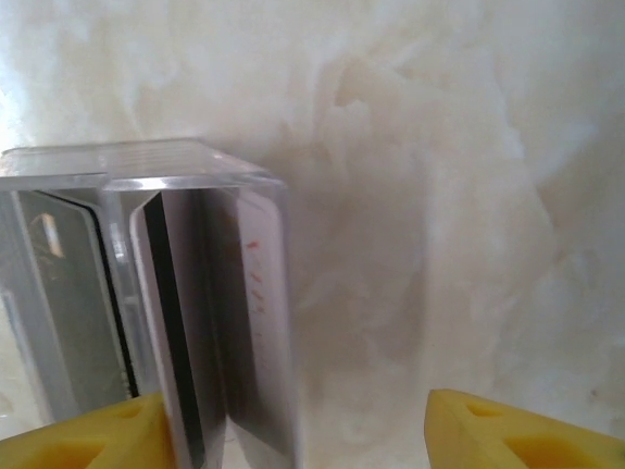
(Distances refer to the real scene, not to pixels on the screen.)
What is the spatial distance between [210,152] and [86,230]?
4.3cm

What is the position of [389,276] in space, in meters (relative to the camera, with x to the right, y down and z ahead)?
(0.027, 0.015, 0.152)

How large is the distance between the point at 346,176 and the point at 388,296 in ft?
0.153

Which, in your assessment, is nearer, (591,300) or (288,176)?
(288,176)

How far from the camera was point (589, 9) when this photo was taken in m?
0.131

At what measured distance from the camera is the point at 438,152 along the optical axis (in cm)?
14.0

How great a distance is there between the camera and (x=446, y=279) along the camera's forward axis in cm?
15.5

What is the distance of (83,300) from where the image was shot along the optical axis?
0.340ft

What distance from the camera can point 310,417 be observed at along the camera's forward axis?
0.167 metres

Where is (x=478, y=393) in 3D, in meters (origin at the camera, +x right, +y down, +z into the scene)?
(0.068, 0.065, 0.172)

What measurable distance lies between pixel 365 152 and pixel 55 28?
0.314 feet

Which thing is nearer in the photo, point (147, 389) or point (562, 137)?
point (147, 389)

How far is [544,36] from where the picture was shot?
0.435ft

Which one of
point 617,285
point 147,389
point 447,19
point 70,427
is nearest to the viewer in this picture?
point 70,427

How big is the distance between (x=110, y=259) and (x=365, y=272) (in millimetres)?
88

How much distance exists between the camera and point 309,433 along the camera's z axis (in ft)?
0.558

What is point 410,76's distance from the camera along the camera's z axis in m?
0.132
